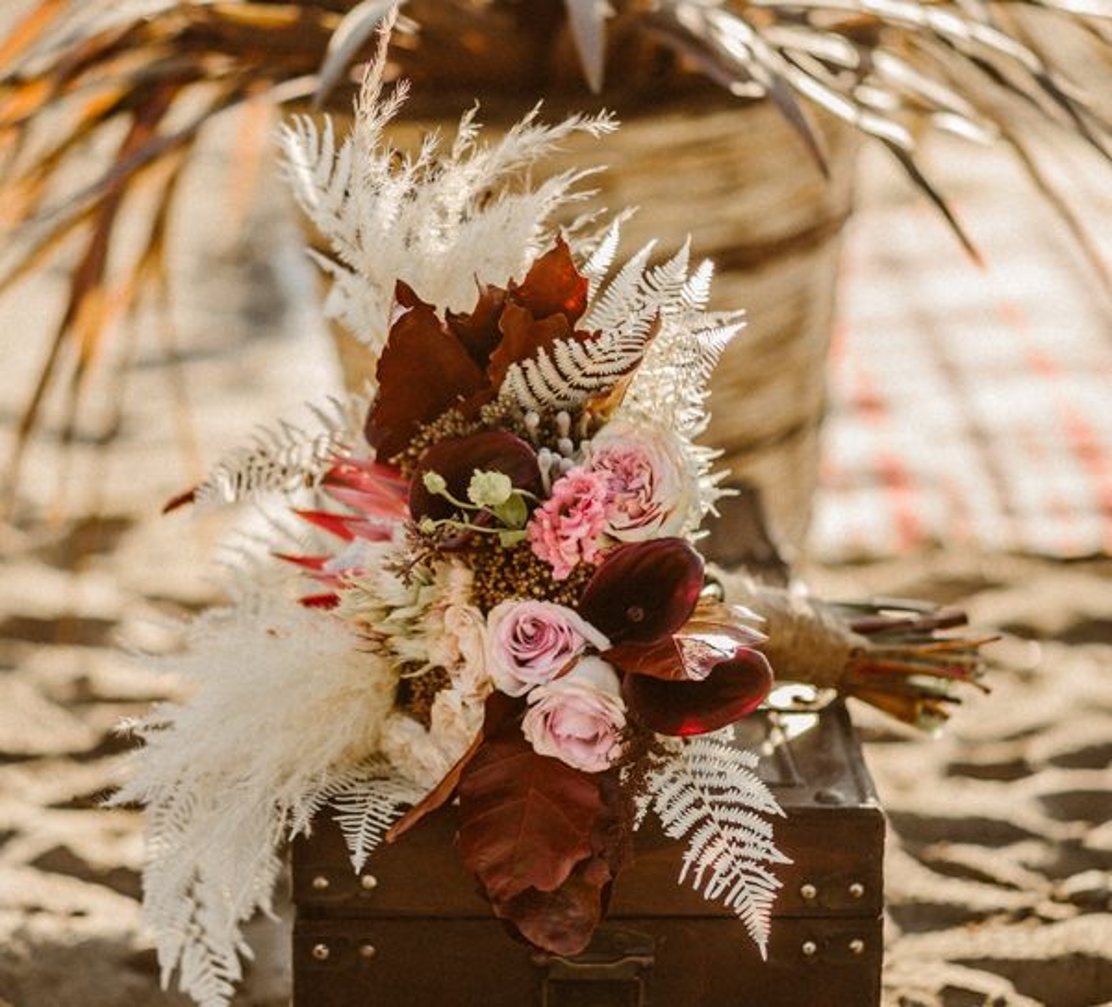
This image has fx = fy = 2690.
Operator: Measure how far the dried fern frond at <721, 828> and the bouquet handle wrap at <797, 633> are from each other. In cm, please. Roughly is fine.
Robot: 18
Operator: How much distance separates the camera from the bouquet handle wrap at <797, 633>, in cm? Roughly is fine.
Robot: 137
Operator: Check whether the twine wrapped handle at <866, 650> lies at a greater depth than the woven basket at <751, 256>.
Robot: Nope.
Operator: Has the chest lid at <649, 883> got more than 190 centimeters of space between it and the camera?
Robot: Nope.
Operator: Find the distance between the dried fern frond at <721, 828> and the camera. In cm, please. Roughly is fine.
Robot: 121
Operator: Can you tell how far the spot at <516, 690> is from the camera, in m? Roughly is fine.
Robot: 1.21
